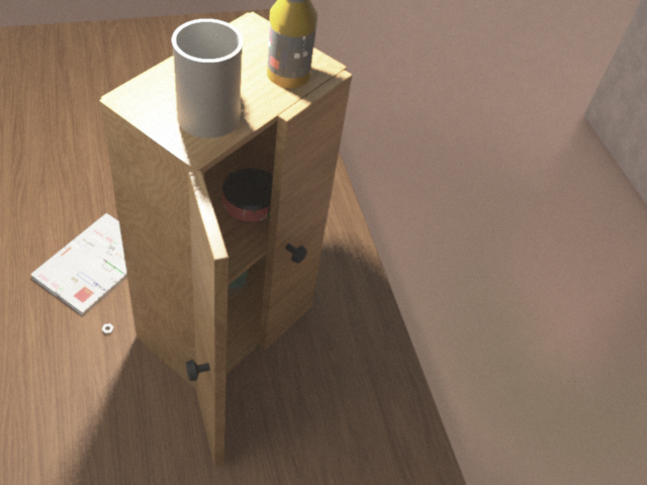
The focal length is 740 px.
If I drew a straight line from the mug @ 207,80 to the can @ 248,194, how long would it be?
about 32.4 cm

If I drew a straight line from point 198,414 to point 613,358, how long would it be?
about 161.2 cm

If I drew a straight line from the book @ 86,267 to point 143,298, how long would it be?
about 24.1 cm

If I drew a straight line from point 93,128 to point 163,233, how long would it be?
about 70.6 cm

